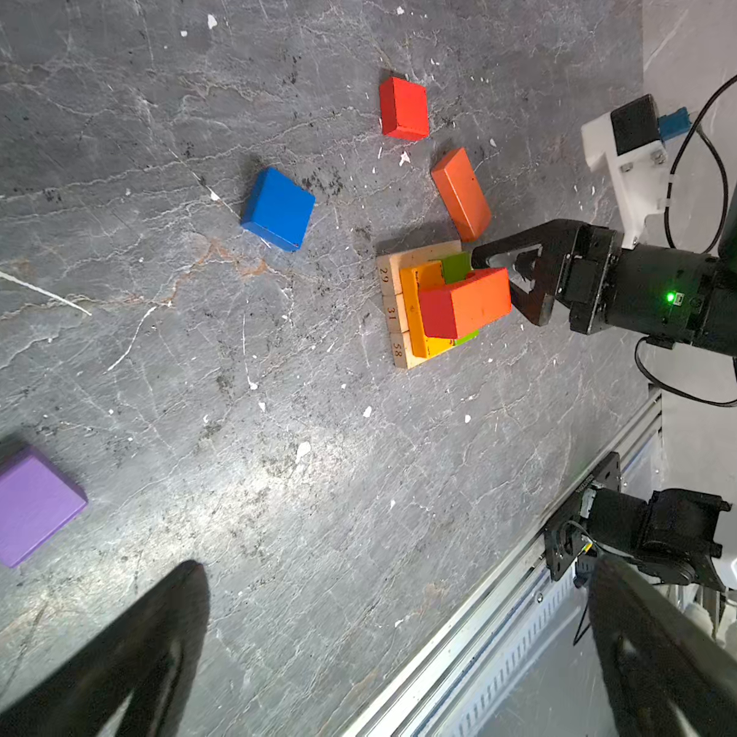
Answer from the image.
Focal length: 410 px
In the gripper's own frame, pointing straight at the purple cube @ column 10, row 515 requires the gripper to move down.
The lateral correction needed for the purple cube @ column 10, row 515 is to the left.
